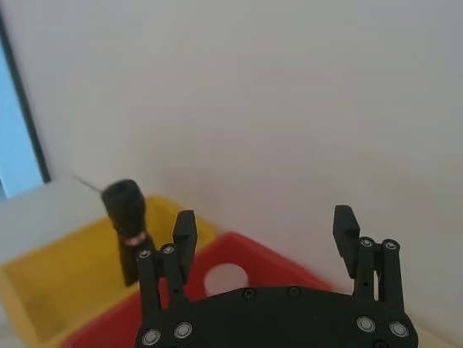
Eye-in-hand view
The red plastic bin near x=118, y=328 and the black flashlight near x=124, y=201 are 0.141 m apart.
